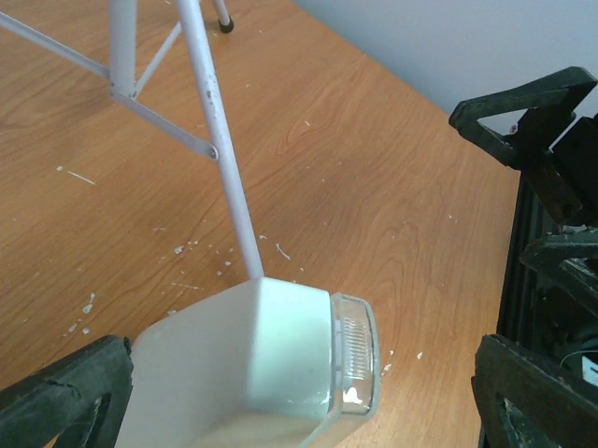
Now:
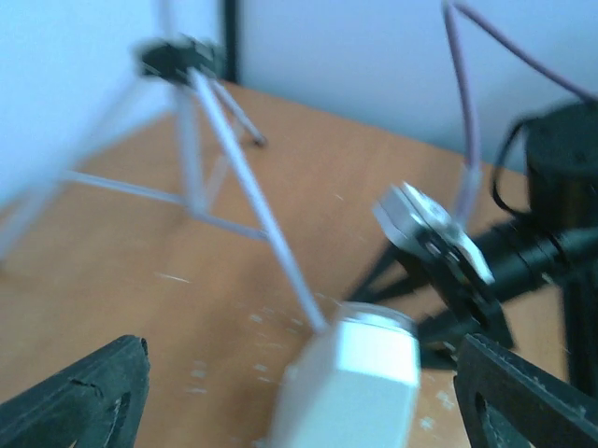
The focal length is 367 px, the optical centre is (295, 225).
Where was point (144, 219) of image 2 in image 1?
[46, 85]
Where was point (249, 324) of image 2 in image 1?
[167, 256]
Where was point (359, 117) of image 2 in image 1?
[348, 34]
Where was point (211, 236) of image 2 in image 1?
[139, 132]
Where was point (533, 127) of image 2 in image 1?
moved
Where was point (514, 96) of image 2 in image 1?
[522, 62]
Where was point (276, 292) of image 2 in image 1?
[210, 222]
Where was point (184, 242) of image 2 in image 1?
[100, 130]
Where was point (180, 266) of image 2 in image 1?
[89, 162]
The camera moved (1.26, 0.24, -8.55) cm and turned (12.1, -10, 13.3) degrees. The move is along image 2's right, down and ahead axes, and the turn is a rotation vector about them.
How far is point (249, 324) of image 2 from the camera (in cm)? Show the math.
Same point in image 1: (167, 256)
Lens distortion: small
With the camera's turn undone = (167, 256) rotated by (-12.1, 10, -13.3) degrees = (250, 355)
Disparity in y = 355 - 324 = 31 px
Pixels from centre = 355 - 225 = 130 px
Depth = (focal length * move down - pixels from centre * move ahead) / disparity = (367 * 0.24 - 130 * (-8.55)) / 31 = (88.08 - (-1111.5)) / 31 = 1199.58 / 31 = 38.7 cm
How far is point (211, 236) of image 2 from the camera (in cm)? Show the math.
Same point in image 1: (139, 132)
Lens distortion: small
With the camera's turn undone = (139, 132) rotated by (-12.1, 10, -13.3) degrees = (205, 242)
Disparity in x = 205 - 211 = -6 px, too small to triangulate
Depth: about 47.6 cm
